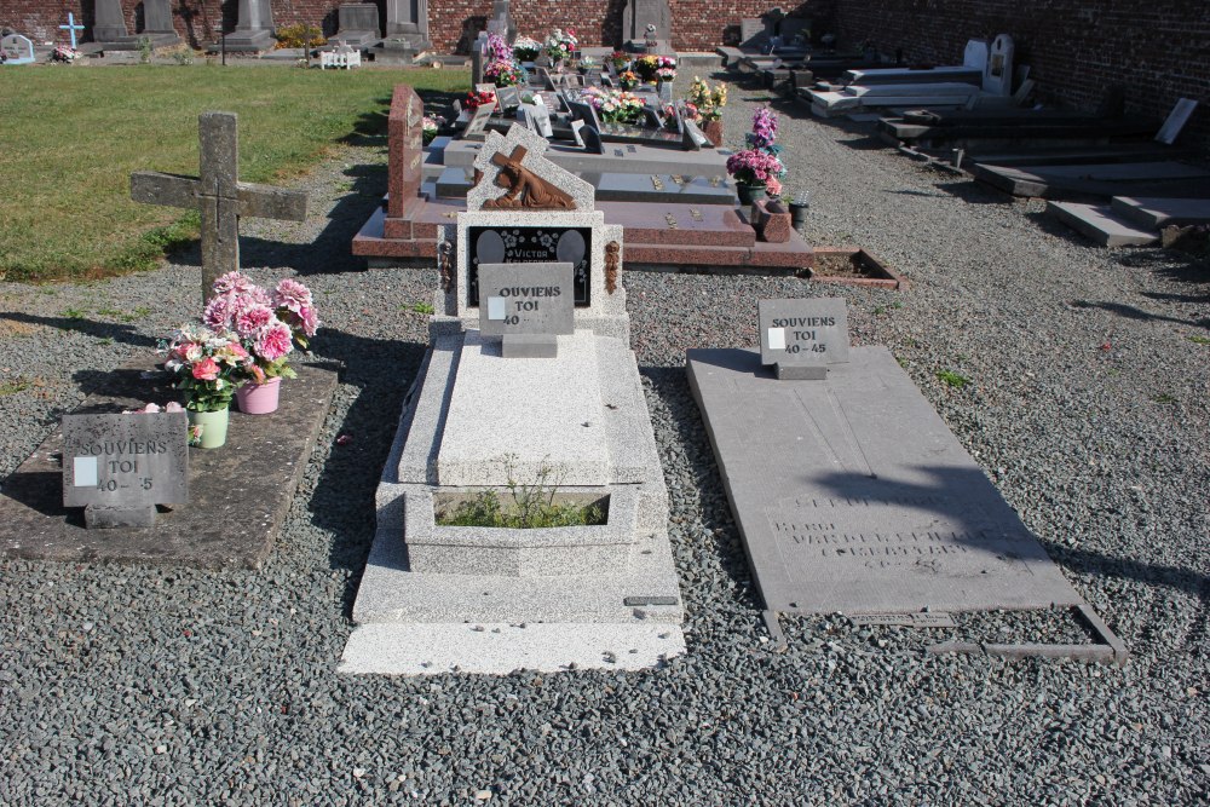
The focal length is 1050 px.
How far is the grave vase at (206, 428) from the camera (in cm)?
553.9
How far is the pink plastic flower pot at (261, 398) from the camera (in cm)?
597.3
